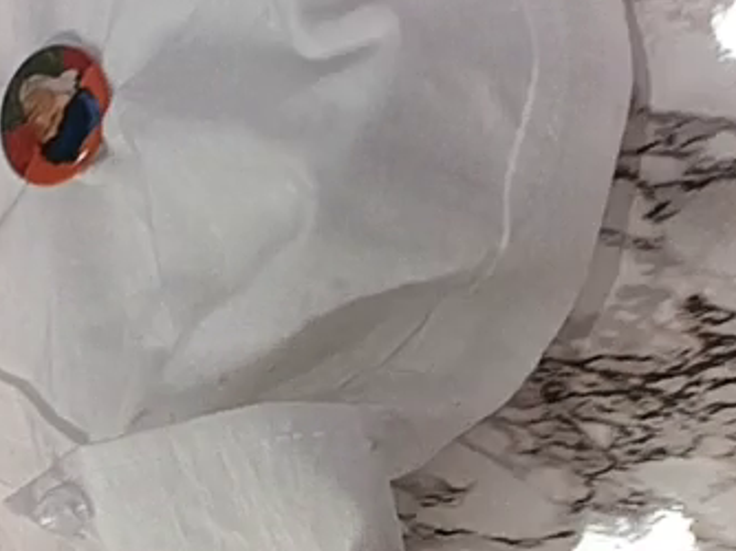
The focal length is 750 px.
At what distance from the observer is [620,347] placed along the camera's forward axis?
14.0cm

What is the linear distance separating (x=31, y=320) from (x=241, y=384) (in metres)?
0.118

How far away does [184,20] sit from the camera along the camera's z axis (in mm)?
173

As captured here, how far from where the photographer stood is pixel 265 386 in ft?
0.564

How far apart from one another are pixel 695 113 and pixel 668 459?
0.066 meters

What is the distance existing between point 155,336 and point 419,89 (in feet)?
0.349

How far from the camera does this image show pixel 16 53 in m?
0.231

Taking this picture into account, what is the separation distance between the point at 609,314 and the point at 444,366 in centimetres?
3.4

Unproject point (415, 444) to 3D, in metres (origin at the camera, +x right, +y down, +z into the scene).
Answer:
(0.010, 0.034, 0.150)

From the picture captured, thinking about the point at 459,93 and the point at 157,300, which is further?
the point at 157,300

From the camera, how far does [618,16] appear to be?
12.7 cm

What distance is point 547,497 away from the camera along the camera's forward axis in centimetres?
15.5

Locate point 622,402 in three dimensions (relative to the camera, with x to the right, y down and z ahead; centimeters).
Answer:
(5.0, 2.5, 14.1)

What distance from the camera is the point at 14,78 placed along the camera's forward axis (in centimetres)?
21.7

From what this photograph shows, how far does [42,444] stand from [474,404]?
0.639 ft

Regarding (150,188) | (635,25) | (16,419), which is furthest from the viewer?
(16,419)

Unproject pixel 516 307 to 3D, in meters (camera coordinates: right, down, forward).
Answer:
(0.029, 0.006, 0.144)

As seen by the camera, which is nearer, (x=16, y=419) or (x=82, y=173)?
(x=82, y=173)

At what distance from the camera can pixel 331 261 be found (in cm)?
15.3

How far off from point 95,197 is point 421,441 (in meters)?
0.122

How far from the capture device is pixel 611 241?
137 mm

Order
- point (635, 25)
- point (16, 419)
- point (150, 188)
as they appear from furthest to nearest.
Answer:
point (16, 419)
point (150, 188)
point (635, 25)

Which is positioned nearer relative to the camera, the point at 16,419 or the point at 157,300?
the point at 157,300
